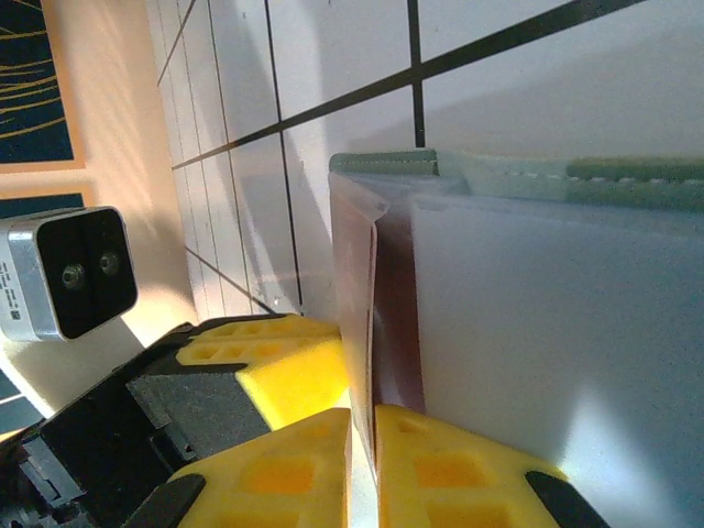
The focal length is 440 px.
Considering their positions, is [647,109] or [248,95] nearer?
[647,109]

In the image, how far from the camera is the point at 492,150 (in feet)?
0.295

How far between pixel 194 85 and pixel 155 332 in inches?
16.80

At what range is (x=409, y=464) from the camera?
0.066m

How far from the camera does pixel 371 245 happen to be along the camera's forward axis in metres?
0.101

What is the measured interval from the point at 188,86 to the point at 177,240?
326mm

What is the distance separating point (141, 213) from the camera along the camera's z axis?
24.18 inches

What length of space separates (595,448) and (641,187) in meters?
0.040

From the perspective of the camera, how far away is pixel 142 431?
147mm

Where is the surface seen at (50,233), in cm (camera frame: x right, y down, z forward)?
(-10.1, -1.2, 14.4)

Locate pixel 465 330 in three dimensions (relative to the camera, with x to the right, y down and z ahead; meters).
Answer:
(0.022, 0.012, 0.085)

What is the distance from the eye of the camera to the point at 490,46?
0.086m

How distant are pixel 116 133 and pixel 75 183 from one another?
0.085 metres

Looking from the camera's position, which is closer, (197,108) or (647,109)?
(647,109)

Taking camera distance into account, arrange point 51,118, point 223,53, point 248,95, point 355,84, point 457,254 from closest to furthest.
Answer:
point 457,254, point 355,84, point 248,95, point 223,53, point 51,118

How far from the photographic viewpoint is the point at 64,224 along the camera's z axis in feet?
0.491

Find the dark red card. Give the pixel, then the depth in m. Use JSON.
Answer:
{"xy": [387, 331], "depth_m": 0.105}

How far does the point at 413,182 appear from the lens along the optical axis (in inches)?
4.02
